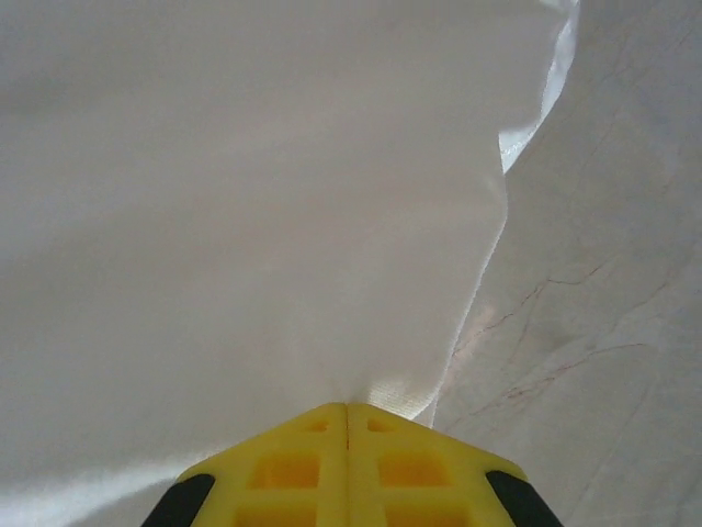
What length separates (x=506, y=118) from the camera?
17.1 cm

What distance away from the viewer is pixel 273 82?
6.14 inches

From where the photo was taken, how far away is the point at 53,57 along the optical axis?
5.47 inches

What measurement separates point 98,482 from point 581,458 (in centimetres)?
18.0

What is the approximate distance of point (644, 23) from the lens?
0.20 meters

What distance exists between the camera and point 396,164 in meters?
0.16

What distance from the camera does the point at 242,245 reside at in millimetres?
150

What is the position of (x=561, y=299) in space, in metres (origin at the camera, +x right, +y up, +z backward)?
(0.090, -0.014, -0.179)

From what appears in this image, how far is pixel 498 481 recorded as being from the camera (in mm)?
61

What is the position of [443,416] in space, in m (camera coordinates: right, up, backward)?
(0.038, -0.058, -0.163)

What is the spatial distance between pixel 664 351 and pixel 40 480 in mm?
242

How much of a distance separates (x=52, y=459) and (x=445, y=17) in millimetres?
209

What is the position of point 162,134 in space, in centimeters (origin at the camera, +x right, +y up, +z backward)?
(-6.2, 4.4, -14.6)

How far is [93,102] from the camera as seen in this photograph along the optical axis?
14.1cm

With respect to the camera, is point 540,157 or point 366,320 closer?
point 366,320

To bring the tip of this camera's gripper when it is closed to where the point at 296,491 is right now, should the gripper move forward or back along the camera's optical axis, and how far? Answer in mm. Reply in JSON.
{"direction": "back", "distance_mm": 33}

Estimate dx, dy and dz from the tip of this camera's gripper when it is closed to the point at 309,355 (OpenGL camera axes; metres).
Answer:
(-0.012, 0.005, -0.051)

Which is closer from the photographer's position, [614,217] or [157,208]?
[157,208]

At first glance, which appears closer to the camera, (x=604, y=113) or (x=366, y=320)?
(x=366, y=320)

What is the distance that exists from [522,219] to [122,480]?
171 mm

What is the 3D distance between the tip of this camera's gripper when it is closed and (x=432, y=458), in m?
0.03

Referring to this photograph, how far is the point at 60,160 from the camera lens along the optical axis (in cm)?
13.7

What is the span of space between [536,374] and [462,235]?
6.7 centimetres

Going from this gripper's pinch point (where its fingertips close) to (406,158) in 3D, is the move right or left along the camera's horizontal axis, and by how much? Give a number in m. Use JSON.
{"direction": "right", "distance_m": 0.022}

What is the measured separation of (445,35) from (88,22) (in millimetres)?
131
